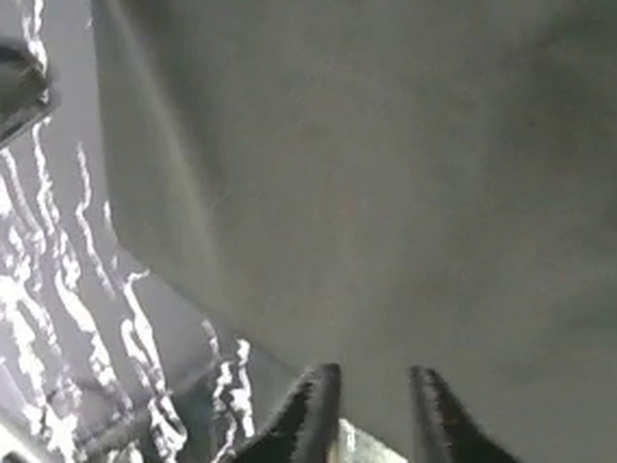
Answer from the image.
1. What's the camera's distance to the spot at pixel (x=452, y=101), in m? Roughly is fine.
0.19 meters
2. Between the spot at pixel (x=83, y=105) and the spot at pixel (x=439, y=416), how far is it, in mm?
270 millimeters
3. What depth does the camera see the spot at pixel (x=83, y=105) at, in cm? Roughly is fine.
35 centimeters
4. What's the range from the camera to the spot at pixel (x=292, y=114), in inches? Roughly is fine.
9 inches
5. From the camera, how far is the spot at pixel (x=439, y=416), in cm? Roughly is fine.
11 centimeters
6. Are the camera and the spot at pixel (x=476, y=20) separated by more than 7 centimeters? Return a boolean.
true
